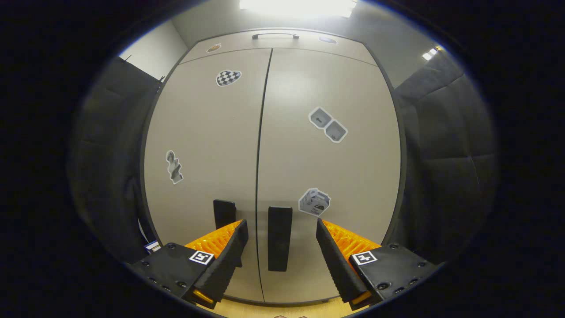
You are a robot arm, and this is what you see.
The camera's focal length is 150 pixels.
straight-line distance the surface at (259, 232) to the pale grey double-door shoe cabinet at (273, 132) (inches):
6
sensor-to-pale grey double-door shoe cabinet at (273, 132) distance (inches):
7
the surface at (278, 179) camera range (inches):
7
